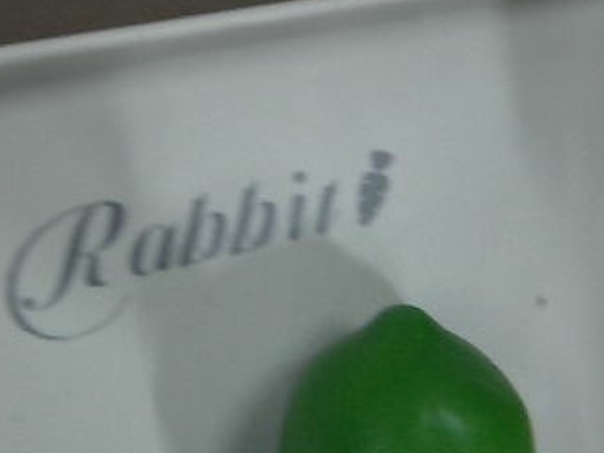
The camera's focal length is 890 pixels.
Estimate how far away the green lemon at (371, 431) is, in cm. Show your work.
Real size ≈ 4.8 cm
Opposite edges: (283, 431), (530, 431)
Apparent size = 530 - 283 = 247 px
Distance = focal length * real size / apparent size = 890 * 4.8 / 247 = 17.3 cm
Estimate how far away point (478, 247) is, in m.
0.211
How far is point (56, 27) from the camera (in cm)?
17.2
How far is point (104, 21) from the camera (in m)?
0.175
